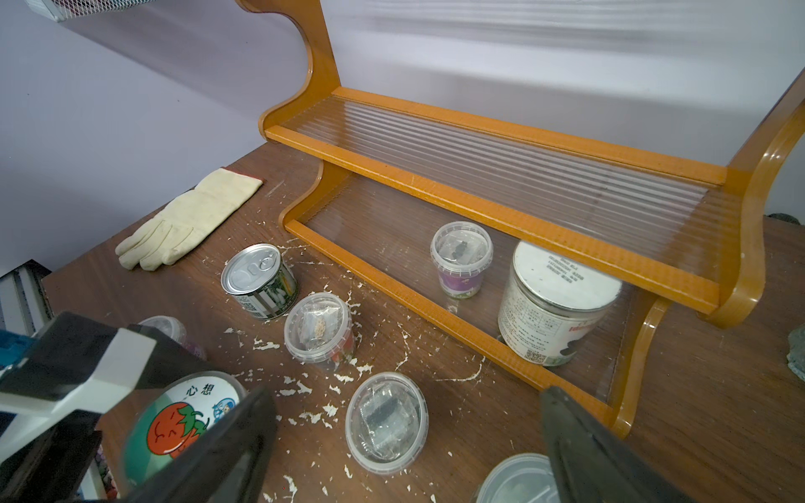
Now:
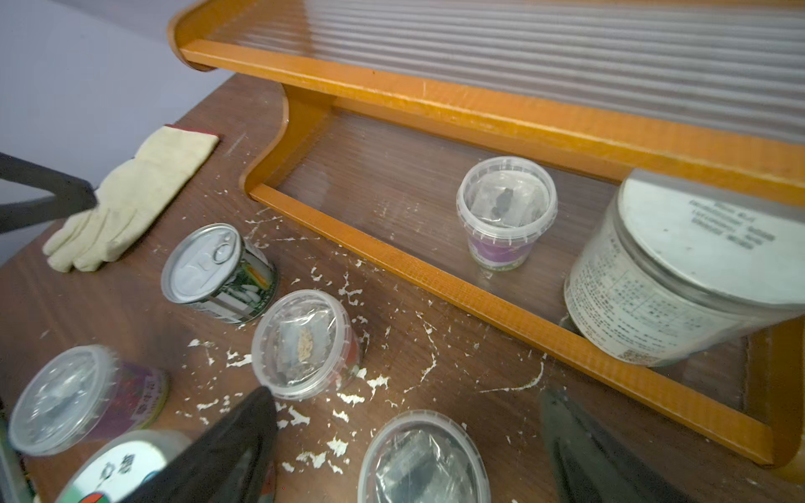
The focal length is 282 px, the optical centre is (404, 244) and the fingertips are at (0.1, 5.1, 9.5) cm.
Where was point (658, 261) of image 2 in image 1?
[524, 284]
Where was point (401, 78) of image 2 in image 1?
[401, 171]
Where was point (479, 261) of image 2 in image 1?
[445, 290]
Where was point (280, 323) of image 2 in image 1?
[304, 313]
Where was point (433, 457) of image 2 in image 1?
[396, 399]
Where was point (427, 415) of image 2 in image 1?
[395, 374]
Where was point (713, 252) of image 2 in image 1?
[552, 282]
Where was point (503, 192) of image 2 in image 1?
[460, 243]
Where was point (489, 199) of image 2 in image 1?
[451, 247]
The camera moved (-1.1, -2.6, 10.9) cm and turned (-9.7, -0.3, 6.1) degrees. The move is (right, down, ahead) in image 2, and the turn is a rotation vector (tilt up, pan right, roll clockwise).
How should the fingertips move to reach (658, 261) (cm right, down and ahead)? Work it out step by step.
Same point in image 1: (524, 284)
Lens distortion: small
Corrected for the turn = (524, 284) rotated by (9.7, 0.3, -6.1) degrees = (526, 223)
Disparity in x = 526 - 658 = -132 px
Pixels from centre = 526 - 404 = 122 px
Depth = (focal length · move right - pixels from centre · move ahead) / disparity = (282 · (-1.1) - 122 · 10.9) / (-132) = (-310.2 - 1329.8) / (-132) = -1640 / (-132) = 12.4 cm
Right of the camera = (x - centre x) · depth / focal length = (658 - 404) · 12.4 / 282 = 11.2 cm
Down from the camera = (y - centre y) · depth / focal length = (261 - 244) · 12.4 / 282 = 0.7 cm
Offset = (right, down, depth) - fingertips = (11.2, 0.7, 12.4) - (0.1, 5.1, 9.5) = (11.1, -4.4, 2.9) cm
Between the fingers? no
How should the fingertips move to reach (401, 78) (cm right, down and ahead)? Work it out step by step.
Same point in image 1: (401, 171)
Lens distortion: small
Corrected for the turn = (401, 171) rotated by (9.7, 0.3, -6.1) degrees = (391, 118)
Disparity in y = 118 - 78 = 40 px
Pixels from centre = 118 - 244 = -126 px
Depth = (focal length · move down - pixels from centre · move ahead) / disparity = (282 · (-2.6) - (-126) · 10.9) / 40 = (-733.2 - (-1373.4)) / 40 = 640.2 / 40 = 16.0 cm
Right of the camera ≈ -0.2 cm
Down from the camera ≈ -8.8 cm
Offset = (right, down, depth) - fingertips = (-0.2, -8.8, 16.0) - (0.1, 5.1, 9.5) = (-0.3, -13.9, 6.5) cm
Between the fingers? no
